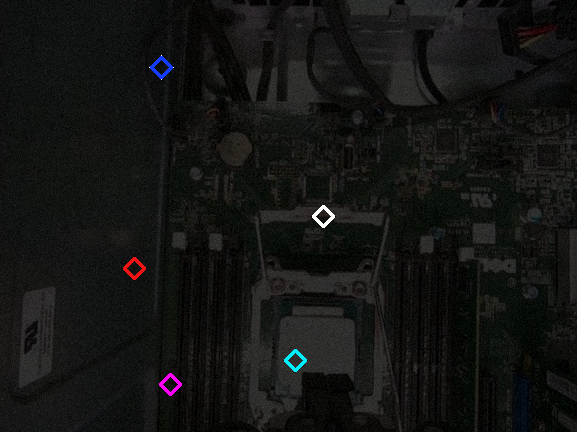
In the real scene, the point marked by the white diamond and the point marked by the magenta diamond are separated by 133mm, point to point.
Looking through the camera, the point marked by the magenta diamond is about 242mm away.
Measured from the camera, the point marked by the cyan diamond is 231mm away.
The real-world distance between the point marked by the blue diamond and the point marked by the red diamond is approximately 115mm.
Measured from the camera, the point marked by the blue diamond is 237mm away.
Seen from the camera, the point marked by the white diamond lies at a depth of 241mm.
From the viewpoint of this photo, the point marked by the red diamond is 212mm away.
